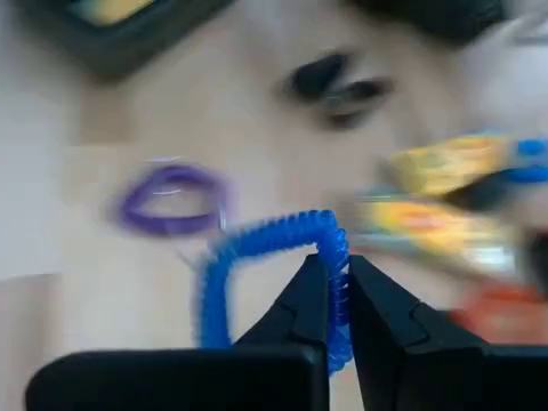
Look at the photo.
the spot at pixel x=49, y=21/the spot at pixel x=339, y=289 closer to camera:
the spot at pixel x=339, y=289
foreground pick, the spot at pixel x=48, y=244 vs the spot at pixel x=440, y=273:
the spot at pixel x=48, y=244
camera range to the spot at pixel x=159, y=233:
19.5 cm
